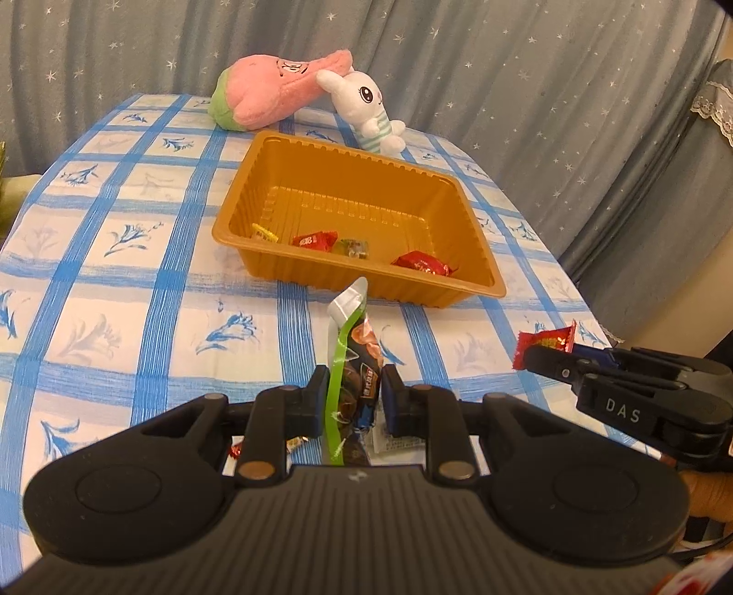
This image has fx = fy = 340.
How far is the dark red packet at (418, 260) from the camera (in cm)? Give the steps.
Real span ≈ 5.6 cm
Opposite edges: (399, 256), (450, 267)
Apparent span = √((450 − 399)² + (267 − 256)²) = 52 px
Depth = focal length × real span ÷ apparent span = 340 × 5.6 ÷ 52 = 36.6 cm
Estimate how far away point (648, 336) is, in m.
1.168
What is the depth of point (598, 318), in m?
1.181
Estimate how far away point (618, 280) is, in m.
1.073
